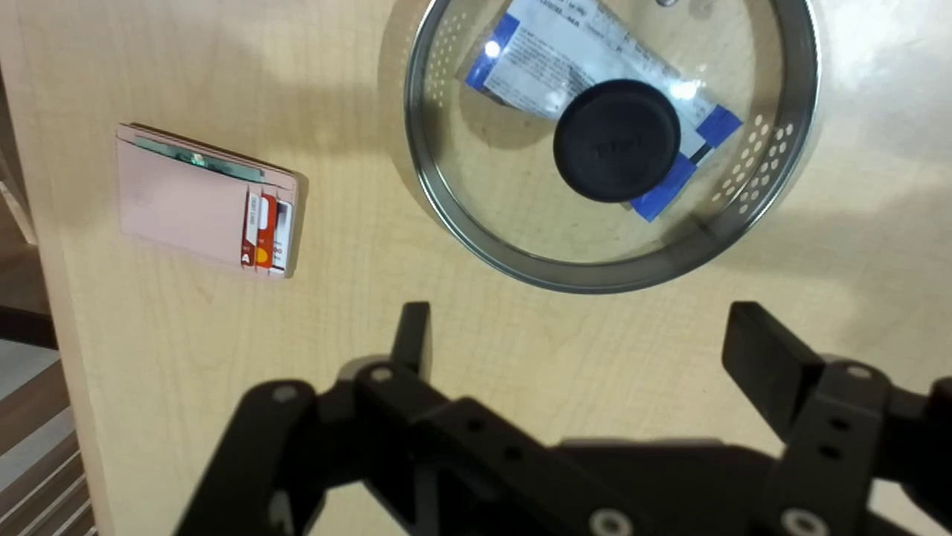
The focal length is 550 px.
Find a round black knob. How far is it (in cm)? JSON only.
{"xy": [616, 144], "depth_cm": 23.4}
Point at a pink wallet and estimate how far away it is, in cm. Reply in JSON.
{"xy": [210, 213], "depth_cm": 34.1}
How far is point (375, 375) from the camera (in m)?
0.11
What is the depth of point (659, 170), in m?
0.24
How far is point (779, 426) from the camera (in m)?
0.13
